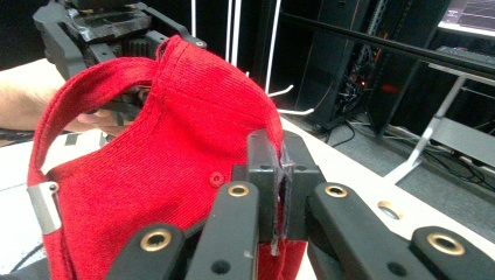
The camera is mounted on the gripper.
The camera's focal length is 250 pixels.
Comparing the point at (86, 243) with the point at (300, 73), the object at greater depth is the point at (300, 73).
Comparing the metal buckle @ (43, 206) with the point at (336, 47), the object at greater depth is the point at (336, 47).
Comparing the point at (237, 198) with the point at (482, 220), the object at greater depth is the point at (482, 220).
